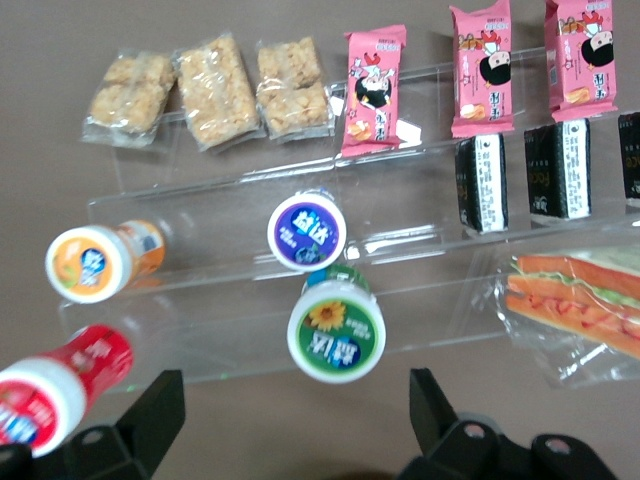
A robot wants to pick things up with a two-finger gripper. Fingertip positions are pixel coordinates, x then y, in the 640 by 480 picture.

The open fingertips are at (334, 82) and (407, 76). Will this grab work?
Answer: Yes

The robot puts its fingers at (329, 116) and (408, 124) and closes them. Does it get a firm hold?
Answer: Yes

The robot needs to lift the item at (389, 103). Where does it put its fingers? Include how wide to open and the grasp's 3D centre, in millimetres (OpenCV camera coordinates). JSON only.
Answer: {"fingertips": [[335, 96], [404, 99]], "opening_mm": 69, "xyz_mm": [46, -143, 386]}

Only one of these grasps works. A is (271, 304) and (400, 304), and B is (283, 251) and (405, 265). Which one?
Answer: A

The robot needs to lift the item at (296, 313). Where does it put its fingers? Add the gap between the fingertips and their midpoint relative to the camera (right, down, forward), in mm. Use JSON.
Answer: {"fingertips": [[276, 319], [395, 316]], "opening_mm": 75, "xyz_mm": [7, 49, 242]}

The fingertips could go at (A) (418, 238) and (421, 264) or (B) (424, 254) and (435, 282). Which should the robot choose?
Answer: A

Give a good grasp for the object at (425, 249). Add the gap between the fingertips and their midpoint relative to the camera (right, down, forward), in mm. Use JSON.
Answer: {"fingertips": [[402, 241], [408, 265]], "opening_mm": 28, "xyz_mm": [90, 15, 432]}

